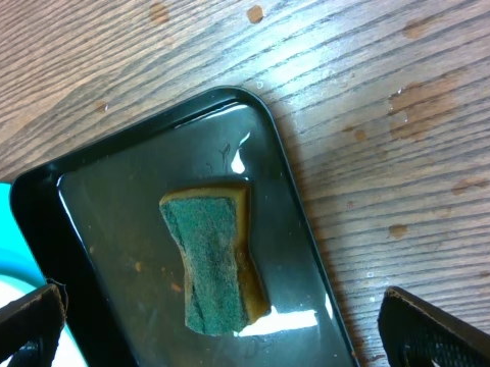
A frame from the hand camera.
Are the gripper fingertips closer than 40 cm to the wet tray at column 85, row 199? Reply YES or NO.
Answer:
YES
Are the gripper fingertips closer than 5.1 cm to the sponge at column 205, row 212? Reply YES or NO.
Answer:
NO
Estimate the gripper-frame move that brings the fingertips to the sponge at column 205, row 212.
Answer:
0.9 cm left; 2.9 cm down; 10.2 cm forward
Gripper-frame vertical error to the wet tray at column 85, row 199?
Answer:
4.5 cm down
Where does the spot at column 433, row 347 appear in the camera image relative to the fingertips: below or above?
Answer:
below
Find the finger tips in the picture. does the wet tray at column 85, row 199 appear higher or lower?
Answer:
higher
